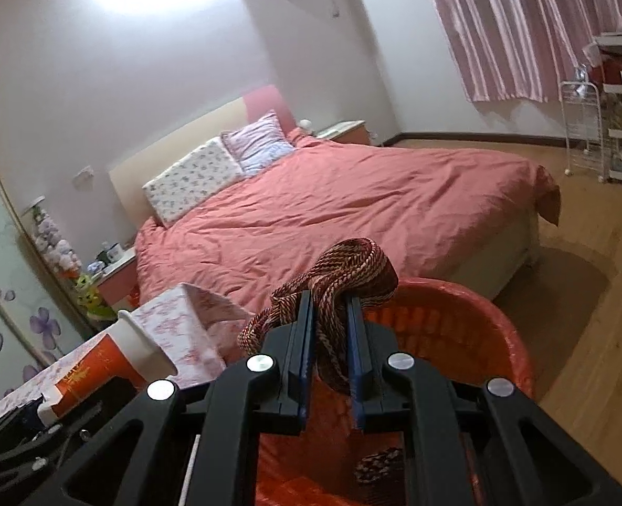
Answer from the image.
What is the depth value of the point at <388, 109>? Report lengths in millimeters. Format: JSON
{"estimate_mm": 2980}

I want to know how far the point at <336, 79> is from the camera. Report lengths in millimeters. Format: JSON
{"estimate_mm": 2653}

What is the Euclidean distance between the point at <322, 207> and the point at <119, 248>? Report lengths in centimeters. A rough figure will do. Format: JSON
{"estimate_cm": 167}

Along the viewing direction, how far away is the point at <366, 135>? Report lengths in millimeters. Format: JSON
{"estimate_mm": 2492}

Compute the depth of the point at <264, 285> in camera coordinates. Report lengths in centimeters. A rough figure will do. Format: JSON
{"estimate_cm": 96}

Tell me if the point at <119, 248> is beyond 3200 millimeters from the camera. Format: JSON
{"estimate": false}

